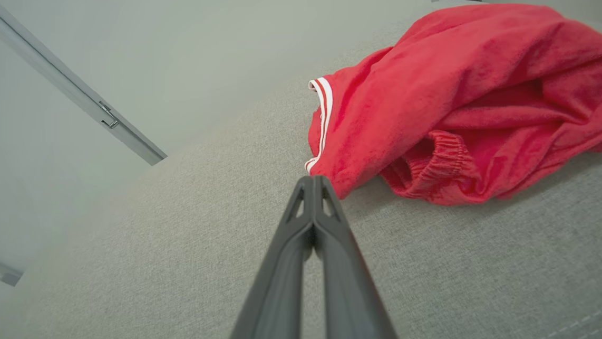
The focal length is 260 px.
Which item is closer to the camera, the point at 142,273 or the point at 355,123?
the point at 355,123

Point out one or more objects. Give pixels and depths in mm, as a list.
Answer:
- garment [468, 95]: 148 mm

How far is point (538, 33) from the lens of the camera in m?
0.13

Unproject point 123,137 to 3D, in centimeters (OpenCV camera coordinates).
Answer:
(-54.6, -9.8, 79.6)

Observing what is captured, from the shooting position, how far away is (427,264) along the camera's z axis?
0.534ft

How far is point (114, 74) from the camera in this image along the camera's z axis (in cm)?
68.7

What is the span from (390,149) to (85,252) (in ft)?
1.49

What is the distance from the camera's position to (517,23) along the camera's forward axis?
14.6 cm

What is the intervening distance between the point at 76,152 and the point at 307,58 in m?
0.77

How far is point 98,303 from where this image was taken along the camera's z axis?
0.29 m

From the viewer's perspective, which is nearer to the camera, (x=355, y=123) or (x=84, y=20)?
(x=355, y=123)

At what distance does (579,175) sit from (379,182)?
4.74 inches

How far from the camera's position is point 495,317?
13.8 cm

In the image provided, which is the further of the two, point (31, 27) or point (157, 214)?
point (31, 27)

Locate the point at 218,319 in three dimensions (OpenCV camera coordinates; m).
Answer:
(-0.065, 0.119, 0.209)

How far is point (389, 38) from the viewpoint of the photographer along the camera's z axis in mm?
371

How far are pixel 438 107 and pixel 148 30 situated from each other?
0.74 meters

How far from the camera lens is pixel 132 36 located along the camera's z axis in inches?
25.08
